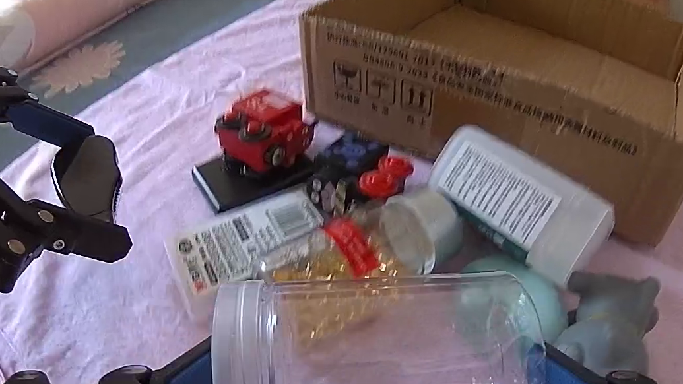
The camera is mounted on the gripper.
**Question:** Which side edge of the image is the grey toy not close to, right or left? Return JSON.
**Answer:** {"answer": "left"}

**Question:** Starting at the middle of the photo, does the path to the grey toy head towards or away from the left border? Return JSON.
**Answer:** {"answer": "away from"}

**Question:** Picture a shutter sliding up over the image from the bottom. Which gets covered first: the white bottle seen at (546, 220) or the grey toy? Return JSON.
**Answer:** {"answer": "the grey toy"}

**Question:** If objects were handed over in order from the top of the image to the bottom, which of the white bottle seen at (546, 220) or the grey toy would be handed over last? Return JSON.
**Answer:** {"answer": "the grey toy"}

